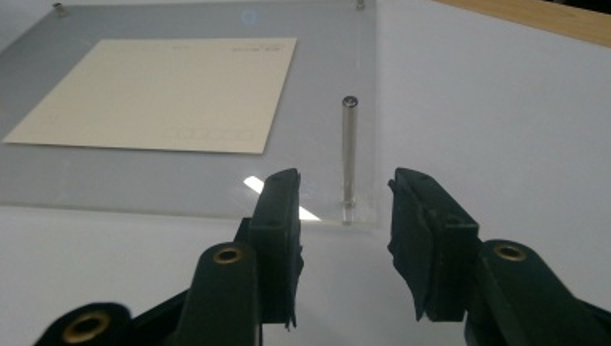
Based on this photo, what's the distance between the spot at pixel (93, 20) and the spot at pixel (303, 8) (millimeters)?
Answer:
210 mm.
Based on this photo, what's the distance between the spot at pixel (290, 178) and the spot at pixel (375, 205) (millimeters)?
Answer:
97 mm.
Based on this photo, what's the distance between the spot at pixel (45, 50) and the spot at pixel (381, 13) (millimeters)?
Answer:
306 mm.
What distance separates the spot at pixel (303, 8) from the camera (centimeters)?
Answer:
33.5 cm.
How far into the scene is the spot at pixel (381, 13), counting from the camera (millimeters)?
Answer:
317 mm.
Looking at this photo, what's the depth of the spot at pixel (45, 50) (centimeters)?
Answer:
31.9 cm.
